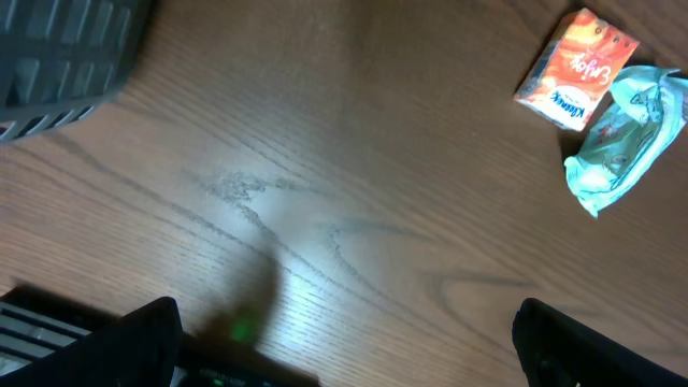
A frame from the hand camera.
lateral and vertical fingertip move to the teal packet: right by 0.23 m, up by 0.00 m
the orange box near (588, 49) lateral offset from the gripper axis: right by 0.18 m
tool tip to the orange box along axis: 0.20 m
the teal packet camera distance: 0.27 m
Cam view up-or-down from the tool axis for the orange box: up
